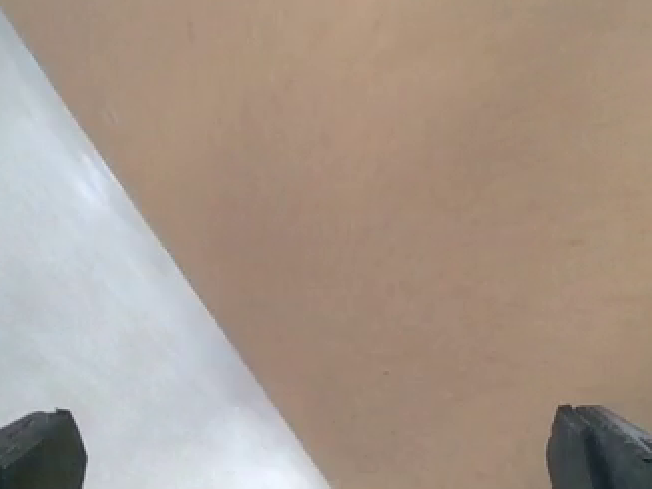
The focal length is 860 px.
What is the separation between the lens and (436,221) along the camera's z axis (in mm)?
265

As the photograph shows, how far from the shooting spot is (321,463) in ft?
0.887

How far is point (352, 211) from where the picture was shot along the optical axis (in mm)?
267

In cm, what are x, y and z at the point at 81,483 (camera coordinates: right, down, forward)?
(-4.2, 4.1, 14.8)

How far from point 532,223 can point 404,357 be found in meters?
0.057

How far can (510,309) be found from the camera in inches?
10.37

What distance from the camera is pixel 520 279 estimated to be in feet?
0.862

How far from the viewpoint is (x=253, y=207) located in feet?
0.885

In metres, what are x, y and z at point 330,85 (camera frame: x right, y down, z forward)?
(0.002, -0.048, 0.266)

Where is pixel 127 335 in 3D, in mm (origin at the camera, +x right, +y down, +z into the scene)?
(-63, 29, 275)

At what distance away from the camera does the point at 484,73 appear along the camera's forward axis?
262 millimetres

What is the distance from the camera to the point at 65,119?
27.5cm

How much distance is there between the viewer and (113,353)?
275mm

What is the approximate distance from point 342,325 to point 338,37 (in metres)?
0.088

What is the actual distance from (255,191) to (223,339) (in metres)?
0.048

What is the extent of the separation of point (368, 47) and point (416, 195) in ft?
0.155

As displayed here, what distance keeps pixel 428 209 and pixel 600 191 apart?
0.173 feet

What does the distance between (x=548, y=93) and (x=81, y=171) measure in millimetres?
146
